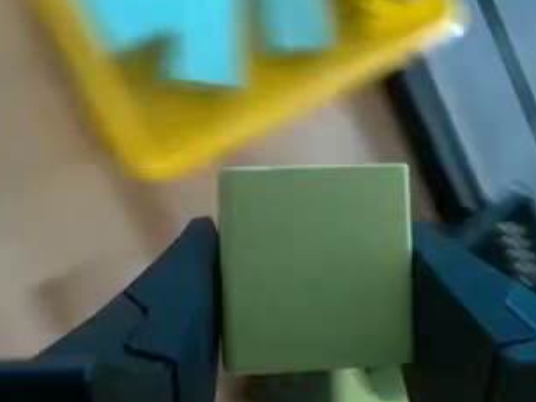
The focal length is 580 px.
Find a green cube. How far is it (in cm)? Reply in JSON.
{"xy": [315, 266], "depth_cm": 8.5}
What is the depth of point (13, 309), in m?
0.191
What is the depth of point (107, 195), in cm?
21.2
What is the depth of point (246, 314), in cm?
8.4
